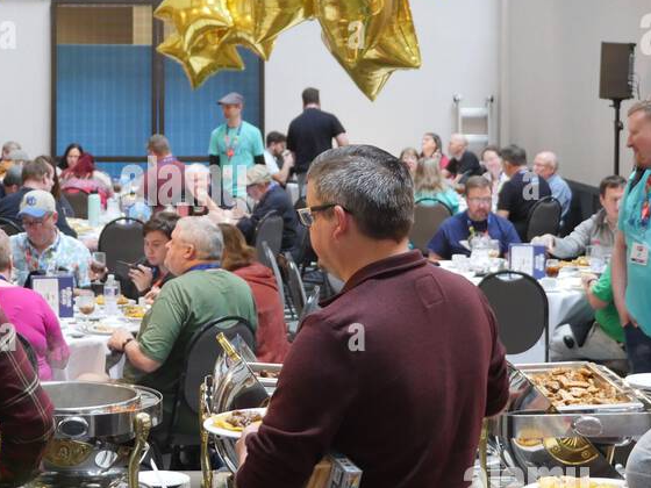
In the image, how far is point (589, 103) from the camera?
1532 cm

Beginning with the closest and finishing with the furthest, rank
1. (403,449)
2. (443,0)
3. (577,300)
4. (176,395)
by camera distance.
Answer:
(403,449) → (176,395) → (577,300) → (443,0)

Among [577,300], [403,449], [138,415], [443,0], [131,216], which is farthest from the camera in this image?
[443,0]

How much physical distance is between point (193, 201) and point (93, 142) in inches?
300

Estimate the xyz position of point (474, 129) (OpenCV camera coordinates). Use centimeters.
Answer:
(182, -141, 1820)

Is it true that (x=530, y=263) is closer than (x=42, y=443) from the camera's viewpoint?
No

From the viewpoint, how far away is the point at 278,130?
58.2ft

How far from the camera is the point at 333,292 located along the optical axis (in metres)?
10.1

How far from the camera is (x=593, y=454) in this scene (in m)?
3.37

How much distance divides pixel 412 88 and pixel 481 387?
15380 mm

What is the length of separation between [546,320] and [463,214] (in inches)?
82.5

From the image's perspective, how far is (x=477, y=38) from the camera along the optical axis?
1814cm

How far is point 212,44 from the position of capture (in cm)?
753

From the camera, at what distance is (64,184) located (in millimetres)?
11663

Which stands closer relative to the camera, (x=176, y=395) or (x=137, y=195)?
(x=176, y=395)

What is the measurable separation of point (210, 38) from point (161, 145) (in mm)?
4135

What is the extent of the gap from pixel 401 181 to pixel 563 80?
13.8 meters

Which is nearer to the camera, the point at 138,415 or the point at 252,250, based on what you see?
the point at 138,415

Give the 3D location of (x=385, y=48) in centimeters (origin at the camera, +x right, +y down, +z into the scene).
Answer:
(22, -71, 536)

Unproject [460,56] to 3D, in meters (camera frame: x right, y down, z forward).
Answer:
(1.65, -2.30, 18.13)

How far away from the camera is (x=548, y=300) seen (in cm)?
777

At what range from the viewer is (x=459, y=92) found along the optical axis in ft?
59.5

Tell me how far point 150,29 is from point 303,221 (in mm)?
7075
